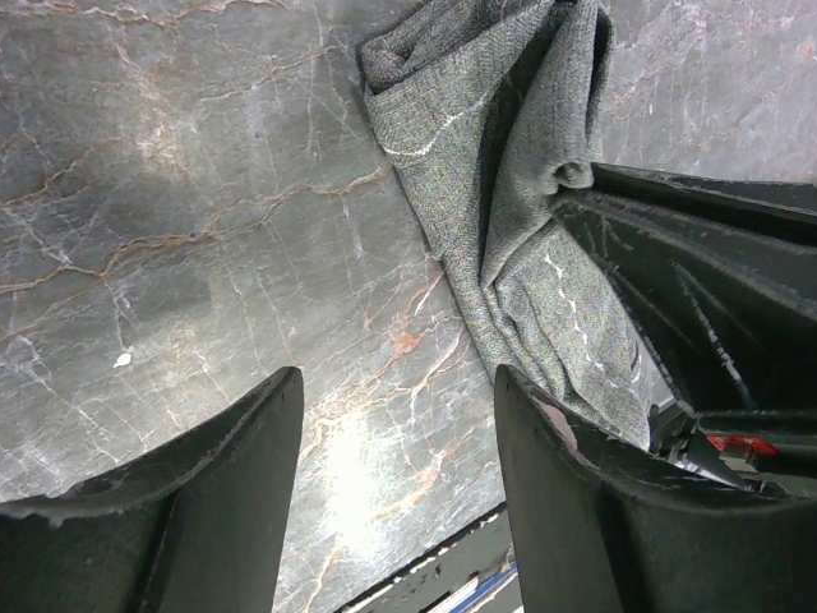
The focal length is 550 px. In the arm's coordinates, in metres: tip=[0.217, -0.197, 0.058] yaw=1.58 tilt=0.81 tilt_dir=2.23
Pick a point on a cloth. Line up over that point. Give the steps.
Cloth: pixel (487, 73)
Spot straight below the gripper: (299, 315)
Offset right in the picture ~ 0.058 m
Offset up in the picture ~ 0.074 m
Picture right, in the arm's axes = (cos(yaw), sin(yaw)) = (cos(1.58), sin(1.58)) = (-0.009, 1.000)
Picture up, in the arm's axes = (-sin(yaw), cos(yaw)) = (-1.000, -0.009)
Move = offset right * picture right + offset up * picture up = 0.058 * (-0.009, 1.000) + 0.074 * (-1.000, -0.009) = (-0.075, 0.057) m
Goal = tip + move = (0.217, -0.197) + (-0.075, 0.057) = (0.142, -0.140) m
Distance to move = sqrt((-0.075)**2 + 0.057**2) = 0.094 m
Lined up before moving (within 0.02 m)? 0.094 >= 0.02, so no
